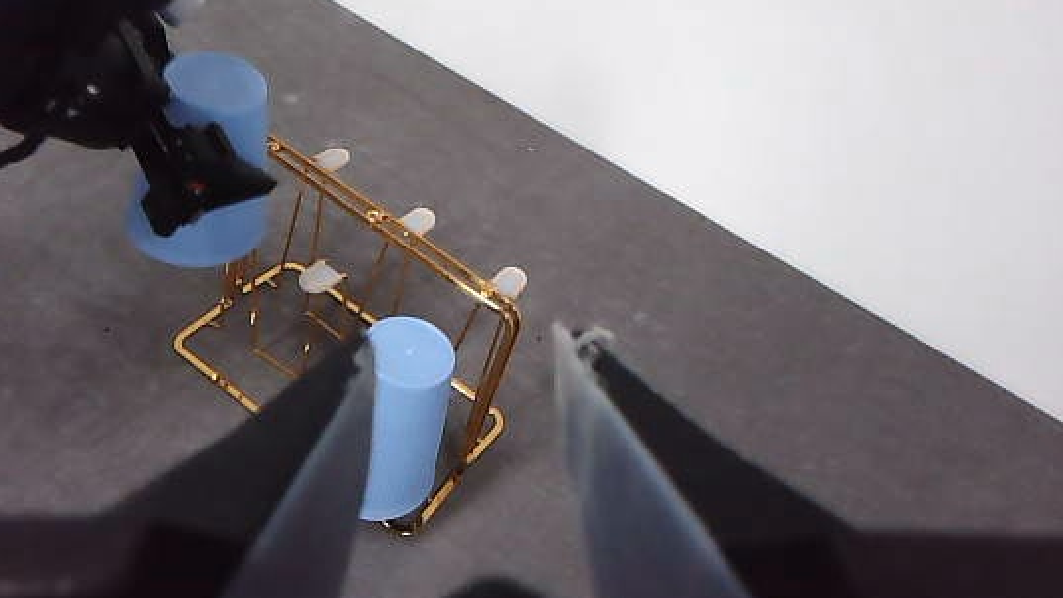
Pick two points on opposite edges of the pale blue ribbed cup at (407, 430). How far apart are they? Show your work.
Actual size ≈ 12.7 cm
Edge pixels: (404, 513), (413, 317)
Size in pixels = √((413 − 404)² + (513 − 317)²) = 196 px
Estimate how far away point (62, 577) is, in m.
0.053
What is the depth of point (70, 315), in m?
0.646
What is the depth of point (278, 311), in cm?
69.8
